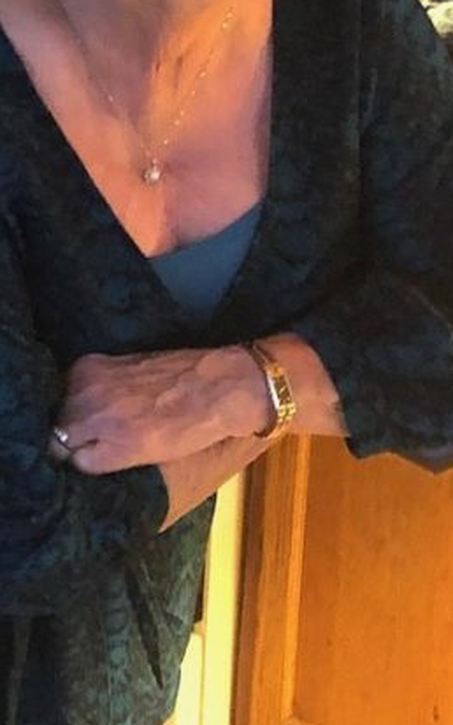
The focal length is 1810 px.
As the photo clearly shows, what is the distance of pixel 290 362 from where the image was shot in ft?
3.34

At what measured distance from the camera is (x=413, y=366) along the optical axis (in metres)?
1.01

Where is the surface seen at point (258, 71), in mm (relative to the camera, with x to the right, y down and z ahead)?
(19, -175, 1093)

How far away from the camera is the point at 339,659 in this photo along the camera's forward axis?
2.07 m

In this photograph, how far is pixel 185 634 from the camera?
1234 millimetres

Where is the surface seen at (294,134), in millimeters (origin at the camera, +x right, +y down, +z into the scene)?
(40, -135, 1072)

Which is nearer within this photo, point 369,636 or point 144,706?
point 144,706

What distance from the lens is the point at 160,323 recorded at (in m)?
1.07

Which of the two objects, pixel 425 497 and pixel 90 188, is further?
pixel 425 497

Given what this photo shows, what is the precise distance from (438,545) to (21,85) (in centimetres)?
108

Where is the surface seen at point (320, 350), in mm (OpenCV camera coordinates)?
(53, -7, 1025)

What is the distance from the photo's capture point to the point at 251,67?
109cm

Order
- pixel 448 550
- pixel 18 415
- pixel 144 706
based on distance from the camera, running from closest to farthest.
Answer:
pixel 18 415 < pixel 144 706 < pixel 448 550

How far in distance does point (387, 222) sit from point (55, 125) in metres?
0.21

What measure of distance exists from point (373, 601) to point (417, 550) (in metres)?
0.09

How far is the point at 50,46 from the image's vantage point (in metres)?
1.03

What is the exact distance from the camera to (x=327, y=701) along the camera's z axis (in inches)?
82.3

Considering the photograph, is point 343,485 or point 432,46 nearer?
point 432,46

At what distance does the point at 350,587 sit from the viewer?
2.04 metres

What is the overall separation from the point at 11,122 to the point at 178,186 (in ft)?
0.43

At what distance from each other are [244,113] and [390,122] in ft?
0.29

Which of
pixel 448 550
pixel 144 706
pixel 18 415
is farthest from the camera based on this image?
pixel 448 550

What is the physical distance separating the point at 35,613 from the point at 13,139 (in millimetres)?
267
